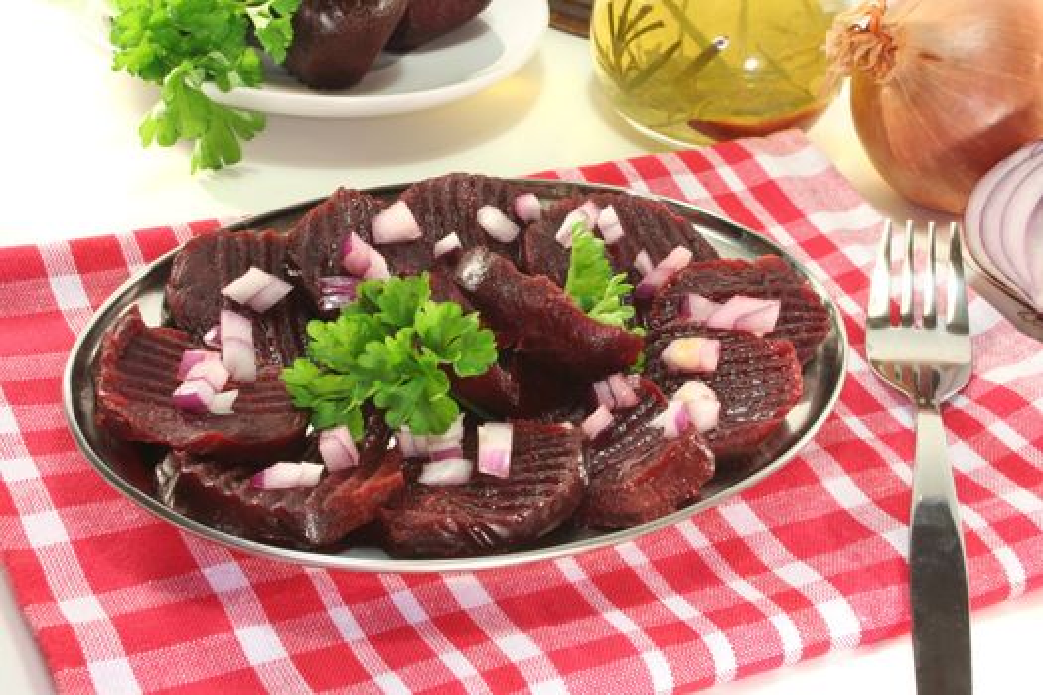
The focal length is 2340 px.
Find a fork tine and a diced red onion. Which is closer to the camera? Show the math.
Fork tine: pixel (956, 286), depth ≈ 70.3 cm
Diced red onion: pixel (287, 475), depth ≈ 55.7 cm
Comparison: 55.7 < 70.3
Answer: diced red onion
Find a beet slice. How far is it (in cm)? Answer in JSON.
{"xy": [285, 507], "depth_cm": 54.6}
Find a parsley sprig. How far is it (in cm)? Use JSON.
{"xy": [390, 358], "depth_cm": 56.9}
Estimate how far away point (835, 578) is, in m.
0.595
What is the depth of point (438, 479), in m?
0.567
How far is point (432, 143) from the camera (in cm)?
83.5
